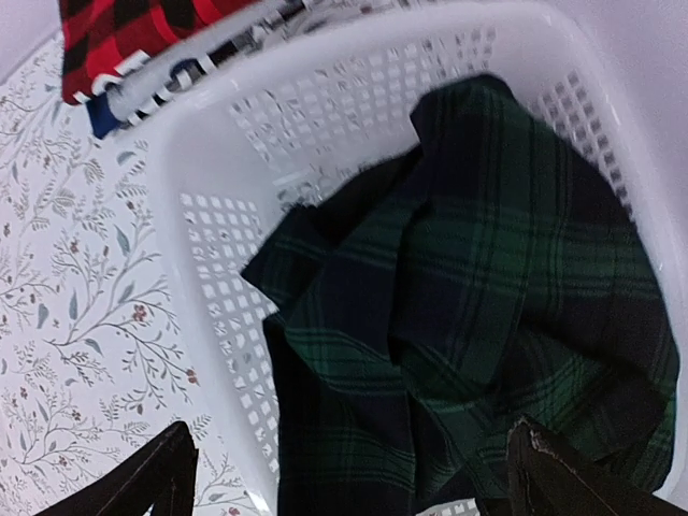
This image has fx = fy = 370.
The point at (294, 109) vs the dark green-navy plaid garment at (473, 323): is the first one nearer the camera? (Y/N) N
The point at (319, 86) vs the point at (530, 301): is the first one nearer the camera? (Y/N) N
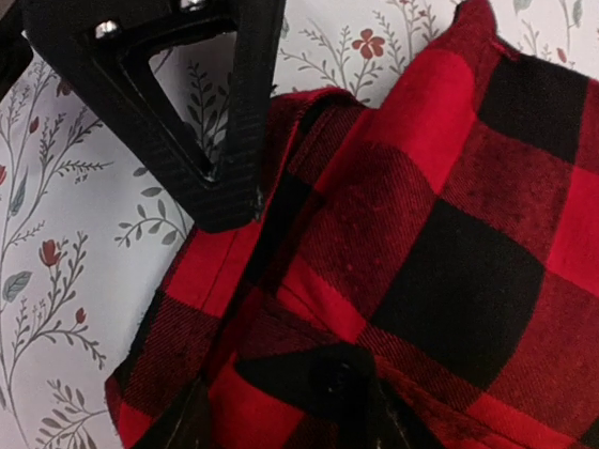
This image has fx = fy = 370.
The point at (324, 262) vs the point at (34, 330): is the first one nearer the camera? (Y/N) Y
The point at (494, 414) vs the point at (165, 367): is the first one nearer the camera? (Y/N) Y
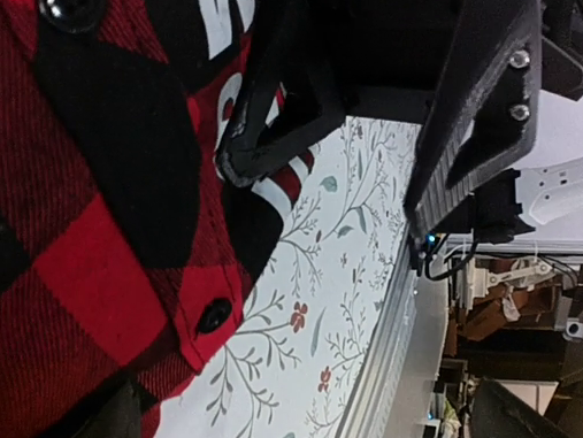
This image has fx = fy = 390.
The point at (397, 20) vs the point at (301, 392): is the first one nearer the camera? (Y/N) Y
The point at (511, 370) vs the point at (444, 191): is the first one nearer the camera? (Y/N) N
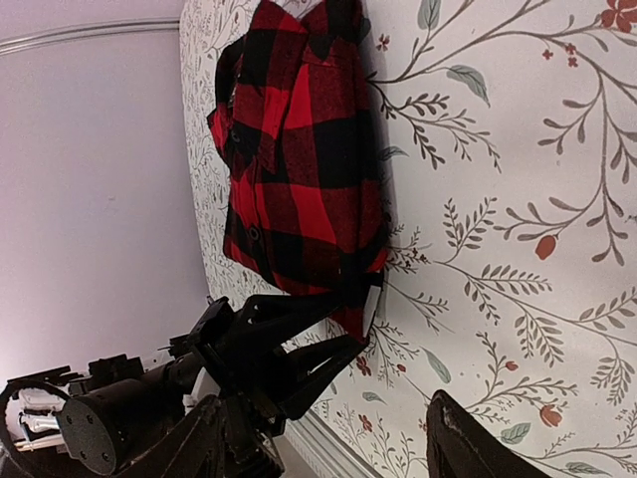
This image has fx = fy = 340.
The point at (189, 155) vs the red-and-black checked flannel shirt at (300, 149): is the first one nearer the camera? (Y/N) N
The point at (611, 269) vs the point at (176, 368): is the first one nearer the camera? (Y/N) Y
